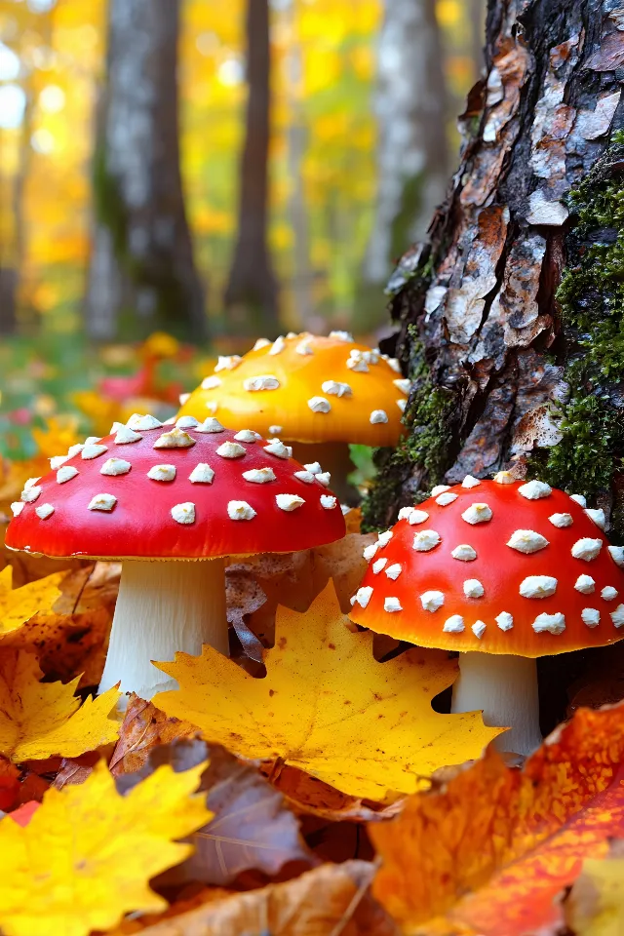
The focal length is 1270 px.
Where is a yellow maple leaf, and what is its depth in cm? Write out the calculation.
Position in the image: (329, 704)
Edges: (159, 666), (495, 733)
Span in the image = sqrt((495 - 159)^2 + (733 - 666)^2) = 343 px
Real span ≈ 12.2 cm
Depth = focal length * real span / span in the image = 1270 * 12.2 / 343 = 45.2 cm
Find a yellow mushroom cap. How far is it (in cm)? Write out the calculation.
Position in the image: (306, 391)
Edges: (197, 389), (406, 395)
Span in the image = sqrt((406 - 197)^2 + (395 - 389)^2) = 209 px
Real span ≈ 9.2 cm
Depth = focal length * real span / span in the image = 1270 * 9.2 / 209 = 55.9 cm
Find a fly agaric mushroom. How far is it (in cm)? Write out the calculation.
Position in the image: (173, 526)
Edges: (9, 547), (319, 483)
Span in the image = sqrt((319 - 9)^2 + (547 - 483)^2) = 317 px
Real span ≈ 11.5 cm
Depth = focal length * real span / span in the image = 1270 * 11.5 / 317 = 46.1 cm
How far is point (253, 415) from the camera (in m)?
0.553
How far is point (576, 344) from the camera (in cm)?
51.1
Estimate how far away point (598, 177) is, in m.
0.502
